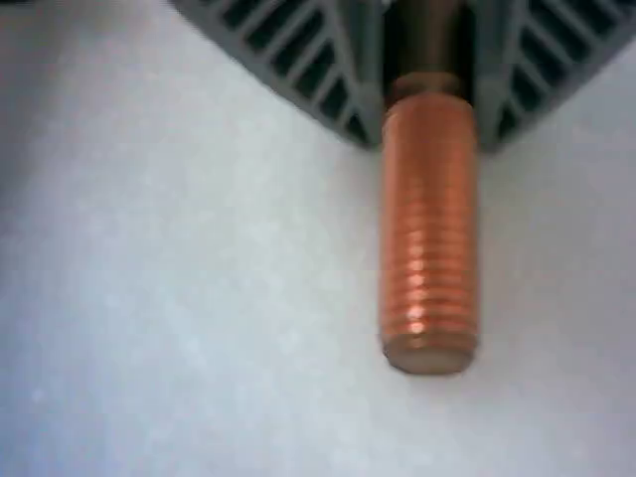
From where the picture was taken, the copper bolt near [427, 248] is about 3 in away.
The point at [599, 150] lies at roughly 4 in from the camera.
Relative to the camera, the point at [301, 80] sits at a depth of 3 in.
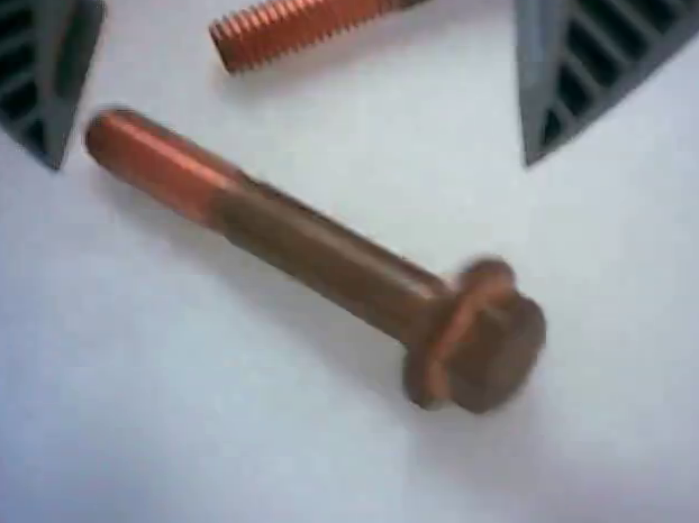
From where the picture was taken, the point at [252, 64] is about 5 in away.
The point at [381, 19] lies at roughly 5 in from the camera.
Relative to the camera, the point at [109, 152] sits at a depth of 5 in.
